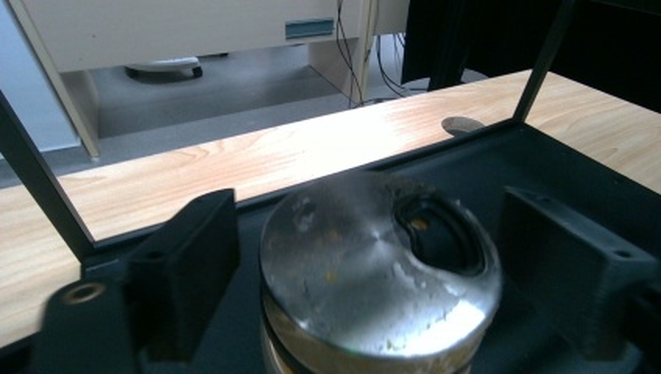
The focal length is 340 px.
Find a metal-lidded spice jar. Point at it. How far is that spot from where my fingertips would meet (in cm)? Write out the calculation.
Where the fingertips would meet: pixel (359, 210), depth ≈ 11.4 cm
Metal-lidded spice jar: pixel (374, 265), depth ≈ 7.6 cm
Ahead = object depth - fingertip depth = 7.6 - 11.4 = -3.8 cm
Right of the fingertips ≈ 0.0 cm
Down from the fingertips ≈ 1.0 cm
Straight-line distance = √(ahead² + right² + down²) = √((-3.8)² + 0.0² + 1.0²) = 3.9 cm
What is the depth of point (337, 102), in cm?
181.7
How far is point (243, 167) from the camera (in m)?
0.314
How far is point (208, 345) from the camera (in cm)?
18.5
